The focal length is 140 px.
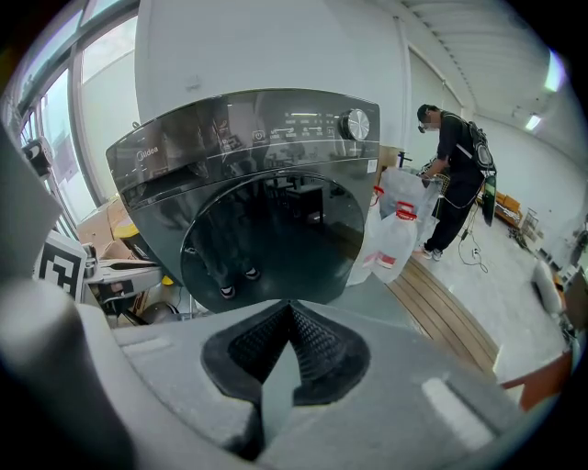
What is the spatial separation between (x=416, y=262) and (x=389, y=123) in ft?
4.622

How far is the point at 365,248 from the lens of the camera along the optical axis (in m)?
0.572

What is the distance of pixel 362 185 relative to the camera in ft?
1.070

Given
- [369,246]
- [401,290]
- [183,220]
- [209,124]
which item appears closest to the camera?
[209,124]

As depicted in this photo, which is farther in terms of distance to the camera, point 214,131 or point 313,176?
point 313,176

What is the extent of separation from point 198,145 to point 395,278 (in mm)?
1191

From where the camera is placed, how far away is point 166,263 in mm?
254

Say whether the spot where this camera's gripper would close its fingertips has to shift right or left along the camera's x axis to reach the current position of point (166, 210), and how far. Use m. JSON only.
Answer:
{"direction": "left", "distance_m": 0.222}

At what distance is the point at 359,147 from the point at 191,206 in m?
0.364

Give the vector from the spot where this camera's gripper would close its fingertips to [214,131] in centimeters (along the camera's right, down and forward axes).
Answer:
(-11.0, -20.5, 6.1)

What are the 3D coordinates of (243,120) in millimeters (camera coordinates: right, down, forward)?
(-74, -170, 171)

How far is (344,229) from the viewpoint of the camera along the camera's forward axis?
0.376 m

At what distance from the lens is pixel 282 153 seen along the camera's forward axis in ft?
0.715

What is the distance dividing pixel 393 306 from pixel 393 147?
154.0 cm

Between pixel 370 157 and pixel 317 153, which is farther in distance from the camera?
pixel 370 157

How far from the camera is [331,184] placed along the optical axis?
281 mm

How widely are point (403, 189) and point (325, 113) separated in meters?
1.325

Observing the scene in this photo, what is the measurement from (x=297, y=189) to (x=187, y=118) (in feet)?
0.729

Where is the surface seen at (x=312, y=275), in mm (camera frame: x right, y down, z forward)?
(73, 151, 454)

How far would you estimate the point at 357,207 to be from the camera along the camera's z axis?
350mm

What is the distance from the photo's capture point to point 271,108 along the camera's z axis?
0.174 m

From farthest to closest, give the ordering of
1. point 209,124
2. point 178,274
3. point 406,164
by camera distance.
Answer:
point 406,164 → point 178,274 → point 209,124

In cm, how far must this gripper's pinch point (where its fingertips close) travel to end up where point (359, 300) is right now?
75.3

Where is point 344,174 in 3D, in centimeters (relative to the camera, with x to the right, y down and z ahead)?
(11.8, -12.7, 28.5)

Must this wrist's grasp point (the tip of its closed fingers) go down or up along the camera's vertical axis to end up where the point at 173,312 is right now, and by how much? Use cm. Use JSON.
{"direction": "down", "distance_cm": 45.0}

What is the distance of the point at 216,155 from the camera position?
186mm

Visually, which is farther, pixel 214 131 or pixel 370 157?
pixel 370 157
